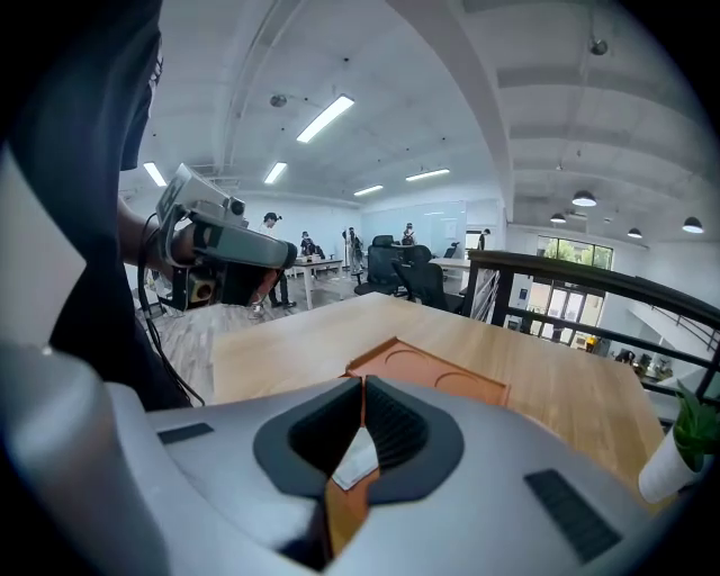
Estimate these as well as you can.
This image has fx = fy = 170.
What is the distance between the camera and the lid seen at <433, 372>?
27.1 cm or so.
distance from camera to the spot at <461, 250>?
I'd say 466.4 cm.
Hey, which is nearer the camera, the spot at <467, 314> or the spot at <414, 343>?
Closer: the spot at <414, 343>
